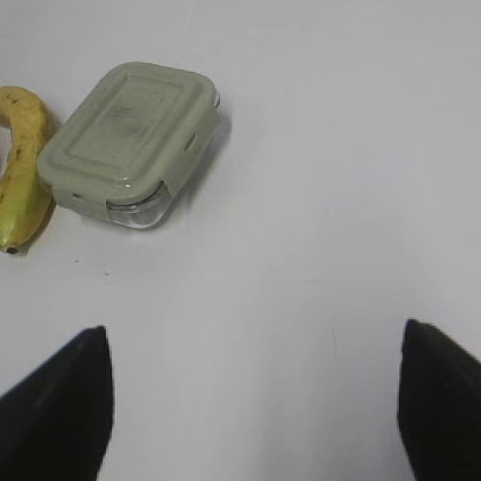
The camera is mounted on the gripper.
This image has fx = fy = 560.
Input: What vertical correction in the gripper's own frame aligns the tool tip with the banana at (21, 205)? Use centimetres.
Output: down by 7.3
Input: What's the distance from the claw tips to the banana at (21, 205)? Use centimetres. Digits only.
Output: 35.7
